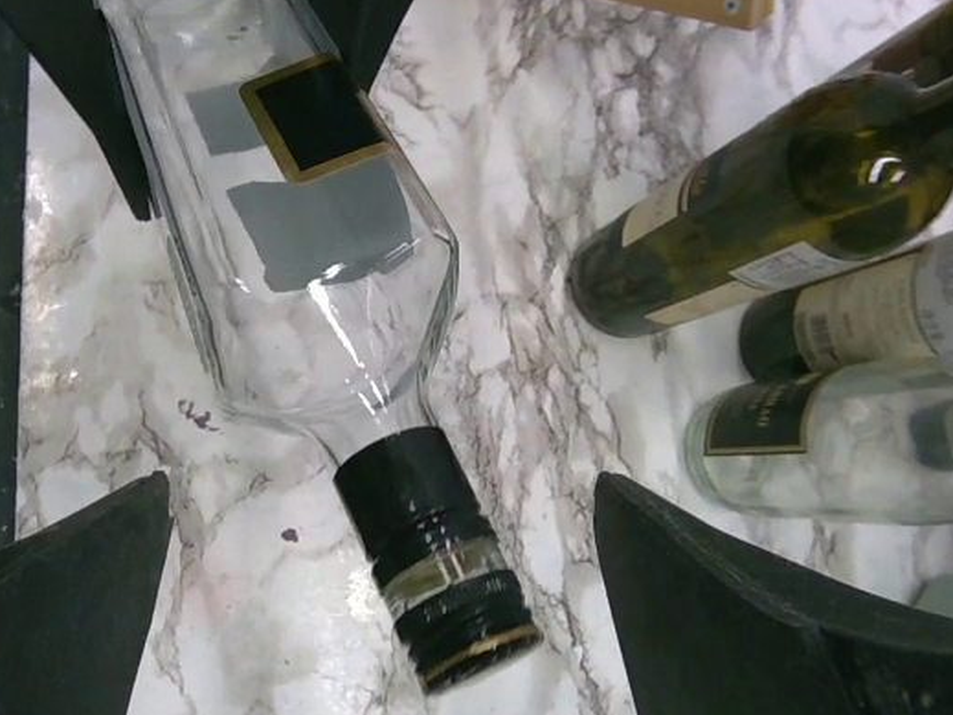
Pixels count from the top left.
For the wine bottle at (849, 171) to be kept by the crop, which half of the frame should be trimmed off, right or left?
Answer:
left
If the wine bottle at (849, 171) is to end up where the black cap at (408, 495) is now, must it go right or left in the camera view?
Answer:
left
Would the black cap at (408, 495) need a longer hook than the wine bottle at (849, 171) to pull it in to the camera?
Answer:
no
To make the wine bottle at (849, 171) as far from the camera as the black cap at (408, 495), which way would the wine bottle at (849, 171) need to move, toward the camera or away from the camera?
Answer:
toward the camera
